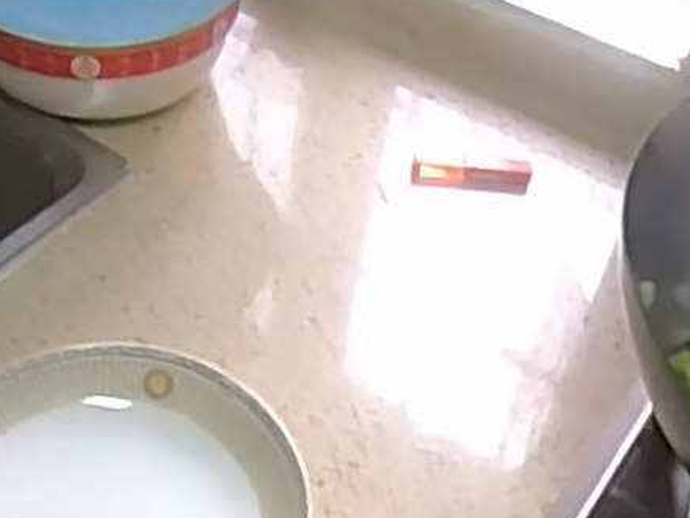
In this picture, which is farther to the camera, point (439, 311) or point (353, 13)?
point (353, 13)

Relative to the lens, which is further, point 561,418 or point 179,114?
point 179,114

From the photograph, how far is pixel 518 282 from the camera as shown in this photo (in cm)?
77.3

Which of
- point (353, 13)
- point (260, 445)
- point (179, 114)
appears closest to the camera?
point (260, 445)

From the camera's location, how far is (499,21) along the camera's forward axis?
0.927m

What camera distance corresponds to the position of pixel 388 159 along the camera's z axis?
841 mm

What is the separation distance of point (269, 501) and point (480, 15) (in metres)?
0.475

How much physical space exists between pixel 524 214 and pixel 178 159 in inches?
9.37

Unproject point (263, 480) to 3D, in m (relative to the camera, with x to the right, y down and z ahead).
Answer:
(-0.042, 0.111, 0.607)

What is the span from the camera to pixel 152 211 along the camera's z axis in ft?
2.525

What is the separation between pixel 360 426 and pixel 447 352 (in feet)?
0.272

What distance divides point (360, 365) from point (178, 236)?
5.80 inches

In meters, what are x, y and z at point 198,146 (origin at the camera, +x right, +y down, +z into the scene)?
(-0.103, -0.079, 0.826)

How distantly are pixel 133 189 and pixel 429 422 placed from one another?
0.252m

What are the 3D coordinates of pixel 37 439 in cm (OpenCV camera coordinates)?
(-15.9, 9.3, 60.7)

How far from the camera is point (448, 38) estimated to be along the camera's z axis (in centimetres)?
93.1

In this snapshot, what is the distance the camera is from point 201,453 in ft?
2.053

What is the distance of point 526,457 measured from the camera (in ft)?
2.205

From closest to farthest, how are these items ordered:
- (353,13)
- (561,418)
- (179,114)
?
(561,418) < (179,114) < (353,13)

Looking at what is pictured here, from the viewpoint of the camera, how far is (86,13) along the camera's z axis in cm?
72.4

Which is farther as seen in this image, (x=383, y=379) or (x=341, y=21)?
(x=341, y=21)

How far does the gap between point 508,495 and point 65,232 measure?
311 mm

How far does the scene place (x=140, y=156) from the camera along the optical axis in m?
0.808
